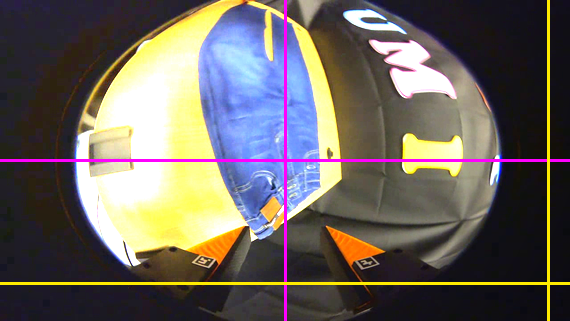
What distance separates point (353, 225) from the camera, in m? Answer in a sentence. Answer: Its depth is about 0.559 m.
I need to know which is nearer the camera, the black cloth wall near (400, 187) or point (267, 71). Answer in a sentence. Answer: It's point (267, 71).
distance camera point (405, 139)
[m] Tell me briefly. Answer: Looks like 0.358 m.
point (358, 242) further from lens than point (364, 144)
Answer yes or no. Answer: No
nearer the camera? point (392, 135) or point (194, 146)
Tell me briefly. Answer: Point (194, 146), by the look of it.
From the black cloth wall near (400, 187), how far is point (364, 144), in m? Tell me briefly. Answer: Best guess: 0.249 m.
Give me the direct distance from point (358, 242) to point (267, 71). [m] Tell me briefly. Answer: Close to 0.323 m.
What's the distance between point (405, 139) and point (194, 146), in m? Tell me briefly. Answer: Roughly 0.576 m.
